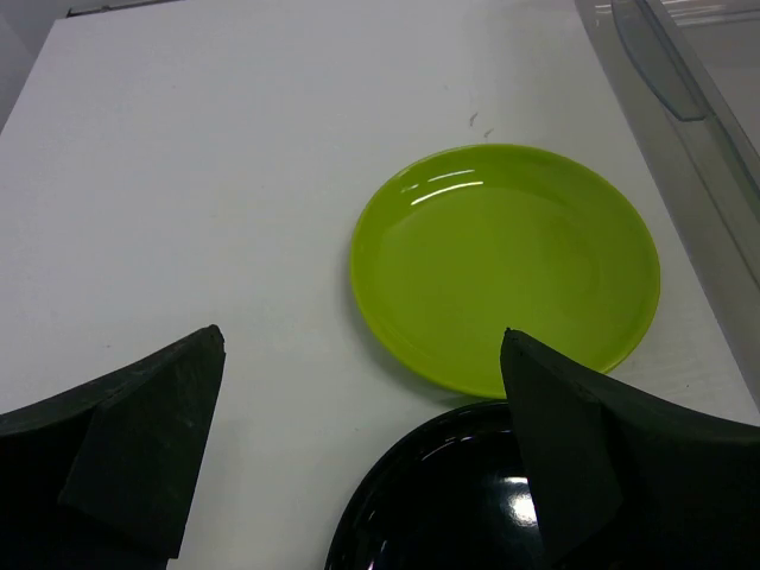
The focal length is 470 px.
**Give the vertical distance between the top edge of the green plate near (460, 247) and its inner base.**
1.3 cm

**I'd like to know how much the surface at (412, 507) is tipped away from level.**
20°

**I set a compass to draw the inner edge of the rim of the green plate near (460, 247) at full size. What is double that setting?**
14.2 cm

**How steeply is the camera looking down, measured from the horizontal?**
58°

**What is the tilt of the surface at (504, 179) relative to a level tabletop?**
27°

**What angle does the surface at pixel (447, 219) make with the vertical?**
89°

